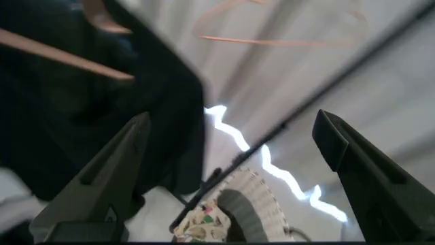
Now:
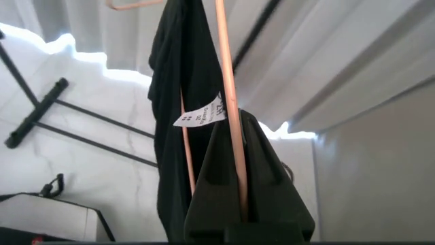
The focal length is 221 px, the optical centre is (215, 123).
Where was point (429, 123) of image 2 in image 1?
out of view
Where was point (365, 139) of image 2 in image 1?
out of view
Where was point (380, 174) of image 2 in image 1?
out of view
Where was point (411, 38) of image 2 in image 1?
out of view
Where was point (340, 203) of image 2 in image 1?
out of view
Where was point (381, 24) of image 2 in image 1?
out of view
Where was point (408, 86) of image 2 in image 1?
out of view
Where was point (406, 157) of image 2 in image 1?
out of view
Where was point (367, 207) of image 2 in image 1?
out of view
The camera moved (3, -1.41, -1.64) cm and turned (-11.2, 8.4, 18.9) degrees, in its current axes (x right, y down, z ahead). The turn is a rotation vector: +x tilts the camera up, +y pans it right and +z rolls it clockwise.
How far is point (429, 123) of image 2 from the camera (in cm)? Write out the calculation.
Match in image 1: out of view, so can't triangulate
Depth by eye ~ 98.1 cm
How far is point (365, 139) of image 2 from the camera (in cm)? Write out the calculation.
Match in image 1: out of view, so can't triangulate
Depth by eye ~ 124.3 cm
